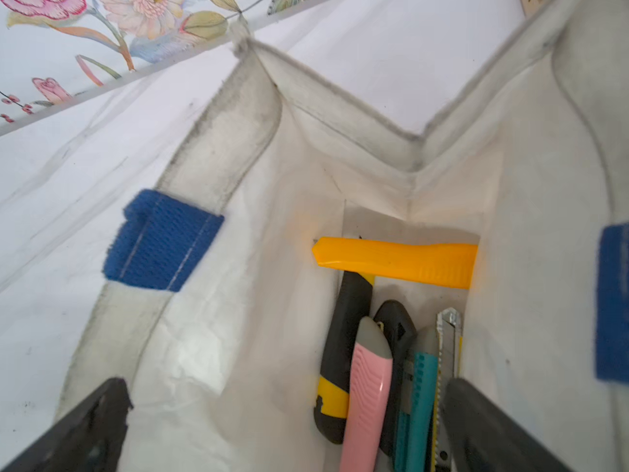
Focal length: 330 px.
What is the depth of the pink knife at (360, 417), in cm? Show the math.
True span ~ 2.8 cm
Edges: (347, 416), (382, 420)
Span in the image = sqrt((382 - 347)**2 + (420 - 416)**2) = 35 px
Distance = focal length * true span / span in the image = 330 * 2.8 / 35 = 26.4 cm
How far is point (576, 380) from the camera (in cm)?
9.2
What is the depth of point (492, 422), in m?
0.07
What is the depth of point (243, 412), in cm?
19.3
